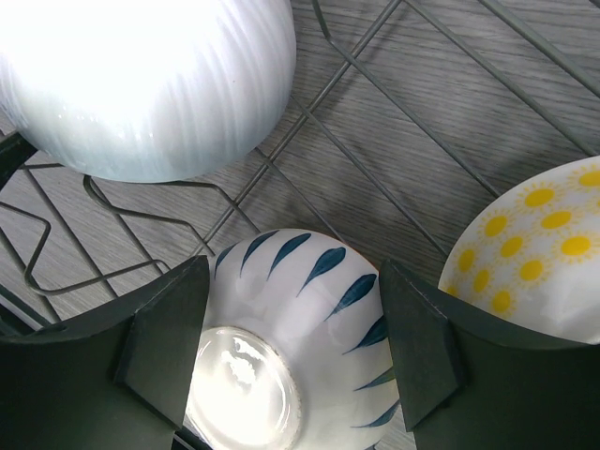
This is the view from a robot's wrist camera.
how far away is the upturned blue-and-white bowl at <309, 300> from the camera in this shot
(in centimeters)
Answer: 12.6 centimeters, roughly.
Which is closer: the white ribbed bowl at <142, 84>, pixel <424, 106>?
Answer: The white ribbed bowl at <142, 84> is closer.
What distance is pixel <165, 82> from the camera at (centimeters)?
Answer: I'd estimate 10.9 centimeters.
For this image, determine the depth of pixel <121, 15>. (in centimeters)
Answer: Pixel <121, 15> sits about 10.2 centimeters away.
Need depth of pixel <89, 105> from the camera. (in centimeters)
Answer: Looks like 10.8 centimeters.
